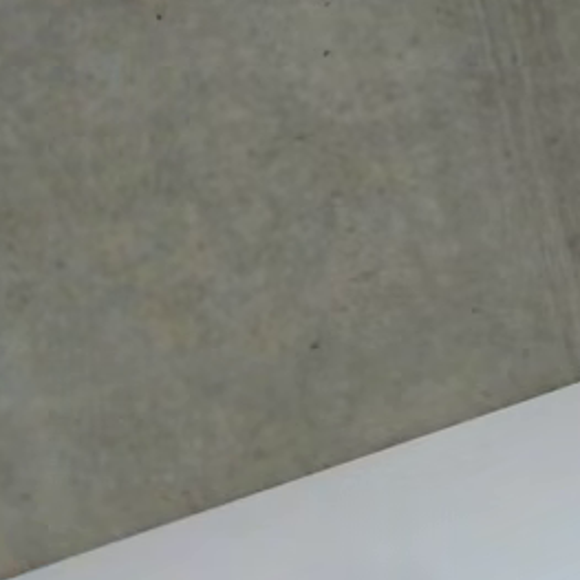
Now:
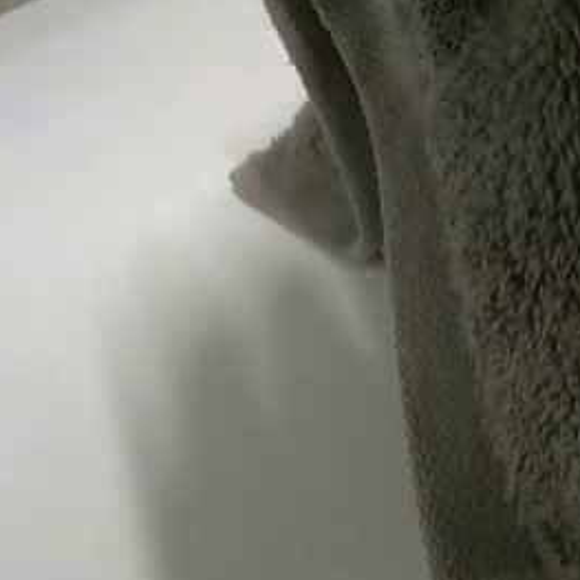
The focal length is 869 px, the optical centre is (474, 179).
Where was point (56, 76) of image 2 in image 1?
out of view
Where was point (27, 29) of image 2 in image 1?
[296, 534]
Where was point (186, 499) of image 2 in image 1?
out of view
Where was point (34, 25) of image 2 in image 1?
[303, 531]
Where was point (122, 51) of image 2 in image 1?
out of view
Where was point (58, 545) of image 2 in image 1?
out of view
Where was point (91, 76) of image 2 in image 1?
out of view
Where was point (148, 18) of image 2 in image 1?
out of view
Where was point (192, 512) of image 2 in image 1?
out of view
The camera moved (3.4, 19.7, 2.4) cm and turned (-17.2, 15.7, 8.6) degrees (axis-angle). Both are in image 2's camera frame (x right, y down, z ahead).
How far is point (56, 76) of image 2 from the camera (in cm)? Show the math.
Match in image 1: out of view, so can't triangulate
Estimated depth ≈ 48.4 cm
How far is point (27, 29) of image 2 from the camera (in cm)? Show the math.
Match in image 1: (296, 534)
Lens distortion: small
With the camera's turn undone = (296, 534) rotated by (17.2, -15.7, -8.6) degrees = (90, 313)
Shift in y = 313 - 29 = 284 px
Pixels from centre = 313 - 179 = 134 px
Depth = (focal length × move down - pixels from centre × move ahead) / shift = (869 × 19.7 - 134 × 2.4) / 284 = (17119.3 - 321.6) / 284 = 16797.7 / 284 = 59.1 cm
